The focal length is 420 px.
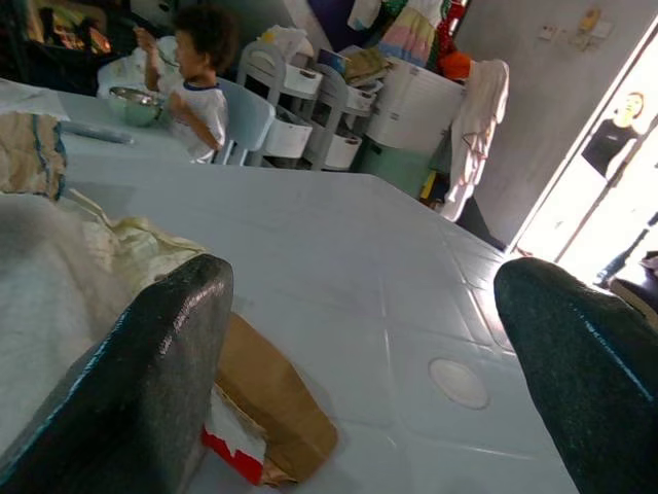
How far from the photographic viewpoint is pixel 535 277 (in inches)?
3.47

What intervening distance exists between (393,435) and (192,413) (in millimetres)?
197

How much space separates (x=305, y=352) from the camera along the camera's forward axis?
0.902 feet

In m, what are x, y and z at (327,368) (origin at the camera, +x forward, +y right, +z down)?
(0.270, 0.000, 0.084)

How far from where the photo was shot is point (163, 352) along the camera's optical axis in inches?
2.49

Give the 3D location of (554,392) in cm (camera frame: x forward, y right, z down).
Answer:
(8.0, 4.4, 2.9)

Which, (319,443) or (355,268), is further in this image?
(355,268)

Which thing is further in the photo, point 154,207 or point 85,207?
point 154,207

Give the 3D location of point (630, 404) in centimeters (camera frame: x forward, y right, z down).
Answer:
(6.1, 4.4, 2.4)

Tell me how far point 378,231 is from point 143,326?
47.6cm

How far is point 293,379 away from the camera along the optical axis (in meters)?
0.223

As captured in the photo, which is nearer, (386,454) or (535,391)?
(535,391)

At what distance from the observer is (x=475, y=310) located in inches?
17.26

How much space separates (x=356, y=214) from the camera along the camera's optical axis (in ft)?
1.819

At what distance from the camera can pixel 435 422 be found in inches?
10.49

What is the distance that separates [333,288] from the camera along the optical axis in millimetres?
364

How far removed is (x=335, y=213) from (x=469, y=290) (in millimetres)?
184

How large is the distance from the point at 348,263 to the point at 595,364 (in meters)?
0.350

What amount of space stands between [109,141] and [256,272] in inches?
38.80

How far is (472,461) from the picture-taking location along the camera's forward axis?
0.821 feet

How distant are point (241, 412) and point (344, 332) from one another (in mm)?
126

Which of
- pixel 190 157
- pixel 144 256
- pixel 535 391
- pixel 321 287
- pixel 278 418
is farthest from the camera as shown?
pixel 190 157

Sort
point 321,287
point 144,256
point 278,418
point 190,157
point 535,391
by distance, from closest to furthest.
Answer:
point 535,391 < point 278,418 < point 144,256 < point 321,287 < point 190,157
